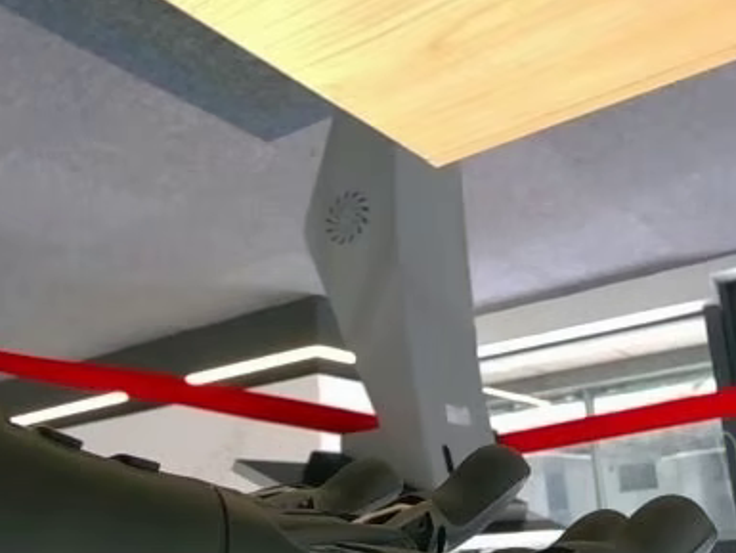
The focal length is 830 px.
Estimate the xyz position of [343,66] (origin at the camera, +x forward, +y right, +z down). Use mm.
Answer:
(551, -14, -138)

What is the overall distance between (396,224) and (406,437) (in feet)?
1.154

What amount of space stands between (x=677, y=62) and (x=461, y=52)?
0.155m

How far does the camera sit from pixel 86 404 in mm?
3974

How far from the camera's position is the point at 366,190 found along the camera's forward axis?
56.36 inches

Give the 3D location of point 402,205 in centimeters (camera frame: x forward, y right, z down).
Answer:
(139.9, 6.2, -11.9)

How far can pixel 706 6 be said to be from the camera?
19.66 inches

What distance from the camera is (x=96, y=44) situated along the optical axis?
1872 mm

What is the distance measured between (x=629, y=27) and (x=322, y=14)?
0.196 m

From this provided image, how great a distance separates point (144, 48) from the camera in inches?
74.01

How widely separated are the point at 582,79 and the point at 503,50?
72 mm

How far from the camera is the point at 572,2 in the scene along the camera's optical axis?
49.4 cm

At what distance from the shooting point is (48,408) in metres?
4.112

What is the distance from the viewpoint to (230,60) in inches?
75.98

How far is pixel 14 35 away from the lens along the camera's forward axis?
1844 mm

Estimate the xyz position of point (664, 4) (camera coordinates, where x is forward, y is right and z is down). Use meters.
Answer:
(0.499, 0.185, -0.170)
